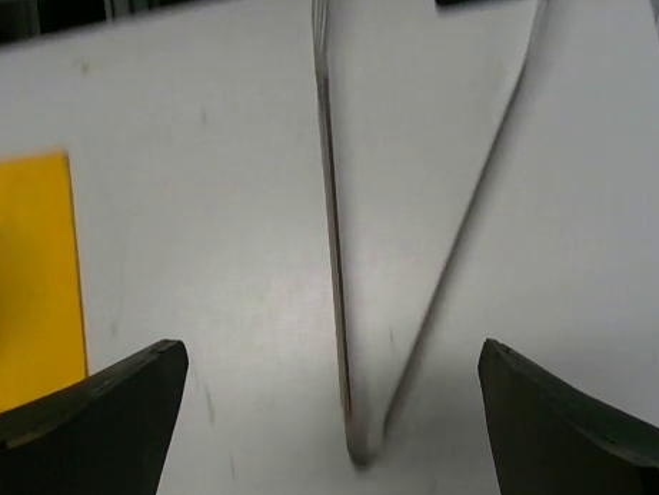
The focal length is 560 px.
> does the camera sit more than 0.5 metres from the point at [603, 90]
No.
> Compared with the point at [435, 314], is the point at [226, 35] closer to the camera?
No.
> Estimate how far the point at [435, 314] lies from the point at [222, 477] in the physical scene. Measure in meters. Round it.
0.14 metres.
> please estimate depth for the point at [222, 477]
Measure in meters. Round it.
0.29 metres.
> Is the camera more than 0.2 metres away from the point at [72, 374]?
Yes.
